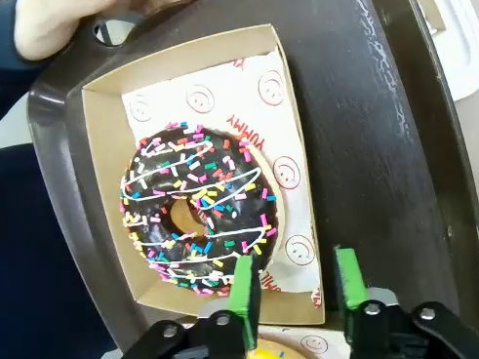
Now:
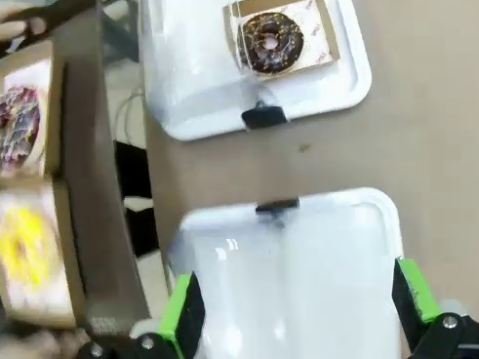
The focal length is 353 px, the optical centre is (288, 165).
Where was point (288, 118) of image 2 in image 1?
hidden
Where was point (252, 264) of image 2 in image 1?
hidden
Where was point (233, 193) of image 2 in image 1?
hidden
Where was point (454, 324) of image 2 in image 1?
on the gripper
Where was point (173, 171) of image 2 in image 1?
hidden
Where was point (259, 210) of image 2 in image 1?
hidden
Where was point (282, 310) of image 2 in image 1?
hidden
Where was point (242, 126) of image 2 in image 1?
hidden
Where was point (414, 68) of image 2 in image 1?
out of view
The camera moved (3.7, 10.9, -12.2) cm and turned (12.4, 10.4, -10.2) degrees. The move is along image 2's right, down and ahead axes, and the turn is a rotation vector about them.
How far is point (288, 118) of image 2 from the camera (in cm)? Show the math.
Same point in image 1: hidden, so can't triangulate
Depth ≈ 47.0 cm
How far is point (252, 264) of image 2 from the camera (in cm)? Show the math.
Same point in image 1: hidden, so can't triangulate
Depth ≈ 48.1 cm
